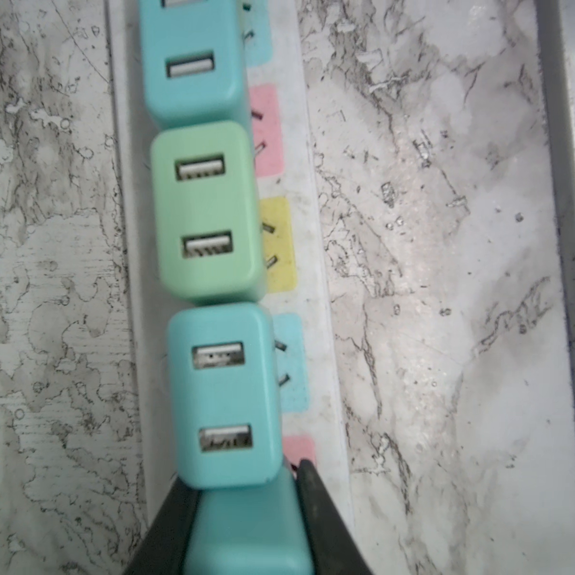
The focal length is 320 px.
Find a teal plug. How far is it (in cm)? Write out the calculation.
Pixel: (249, 537)
Edge pixels: (194, 520), (302, 520)
Span in pixels = 302 - 194 = 108 px
True span ~ 2.3 cm
Distance from the camera = focal length * true span / span in pixels = 320 * 2.3 / 108 = 6.8 cm
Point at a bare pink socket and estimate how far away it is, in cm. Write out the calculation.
Pixel: (265, 106)
Edge pixels: (263, 84), (270, 176)
Span in pixels = sqrt((270 - 263)**2 + (176 - 84)**2) = 92 px
True span ~ 3.5 cm
Distance from the camera = focal length * true span / span in pixels = 320 * 3.5 / 92 = 12.2 cm
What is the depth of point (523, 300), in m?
0.141
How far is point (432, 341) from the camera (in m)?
0.144
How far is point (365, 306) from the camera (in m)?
0.148
